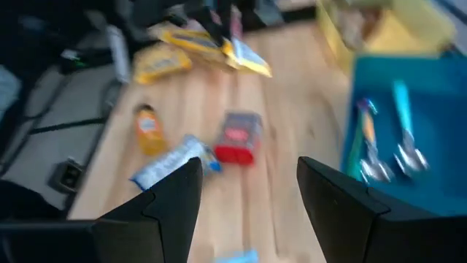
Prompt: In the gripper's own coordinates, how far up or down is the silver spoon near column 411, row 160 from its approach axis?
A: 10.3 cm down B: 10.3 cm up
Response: A

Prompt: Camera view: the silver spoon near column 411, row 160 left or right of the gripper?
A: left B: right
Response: B

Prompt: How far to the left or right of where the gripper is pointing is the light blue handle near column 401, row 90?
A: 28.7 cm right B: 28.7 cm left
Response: A

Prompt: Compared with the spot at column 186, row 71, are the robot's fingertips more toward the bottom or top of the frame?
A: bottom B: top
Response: A

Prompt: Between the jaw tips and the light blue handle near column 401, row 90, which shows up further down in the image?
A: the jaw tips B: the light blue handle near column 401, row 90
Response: A

